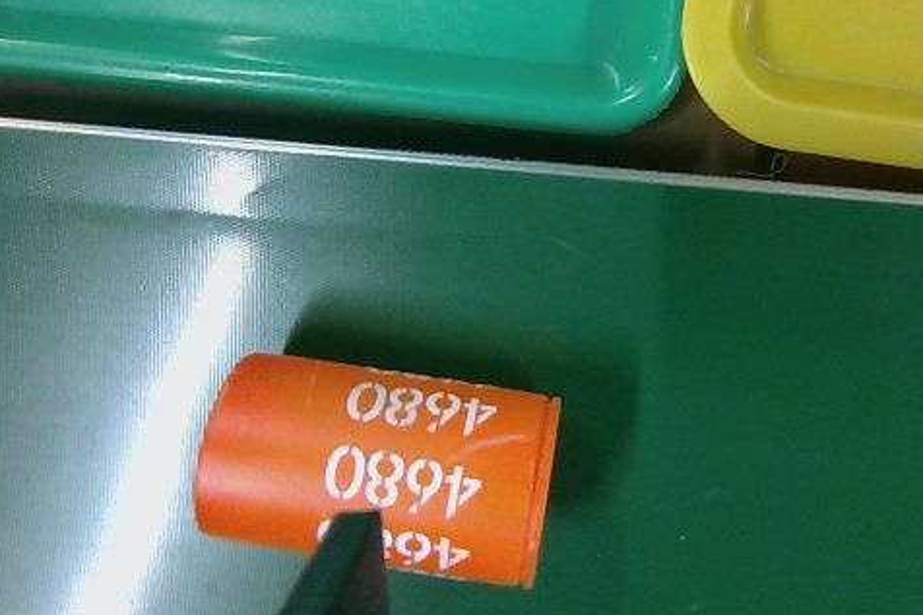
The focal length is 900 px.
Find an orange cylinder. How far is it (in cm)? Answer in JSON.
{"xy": [313, 441], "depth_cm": 21.2}
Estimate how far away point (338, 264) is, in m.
0.236
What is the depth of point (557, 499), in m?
0.243
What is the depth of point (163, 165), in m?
0.233
